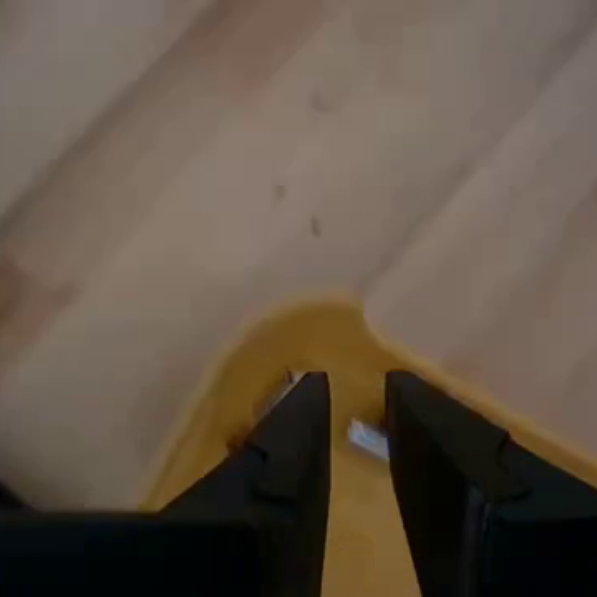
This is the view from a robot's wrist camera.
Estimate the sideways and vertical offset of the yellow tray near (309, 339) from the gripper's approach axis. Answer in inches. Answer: left by 0.3 and down by 1.5
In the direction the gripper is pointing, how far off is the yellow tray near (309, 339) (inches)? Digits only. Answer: 4.5
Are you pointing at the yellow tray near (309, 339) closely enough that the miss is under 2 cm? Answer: No.
